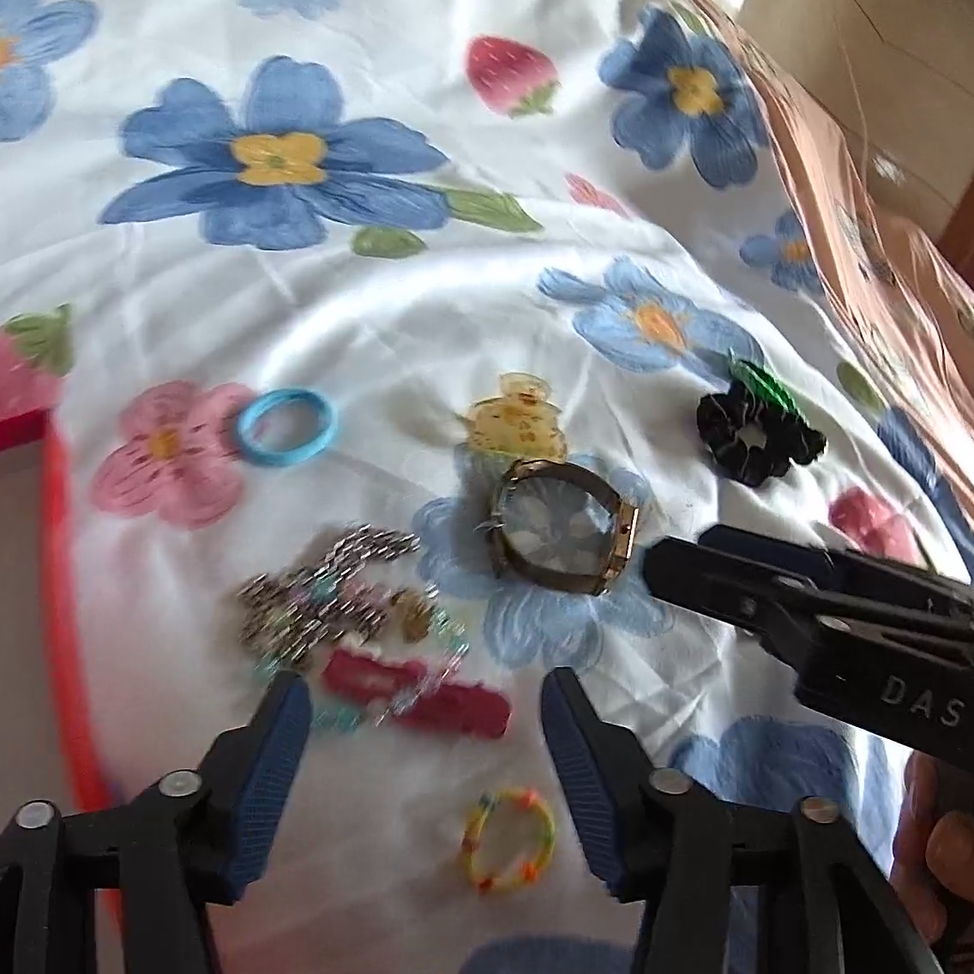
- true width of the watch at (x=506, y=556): 57 mm
